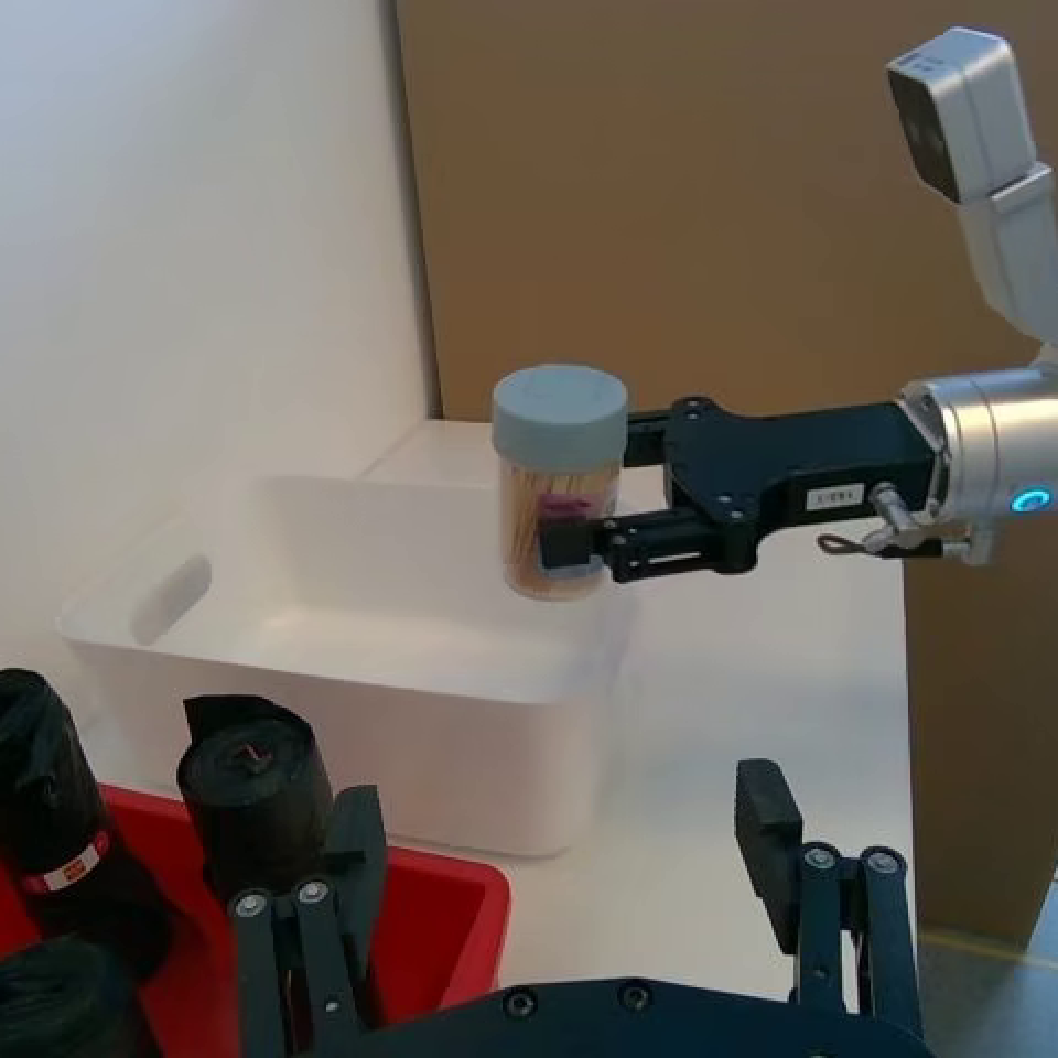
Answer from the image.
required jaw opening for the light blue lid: 5 cm
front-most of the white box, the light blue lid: The light blue lid
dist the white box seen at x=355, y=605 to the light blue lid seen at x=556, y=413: 36 cm
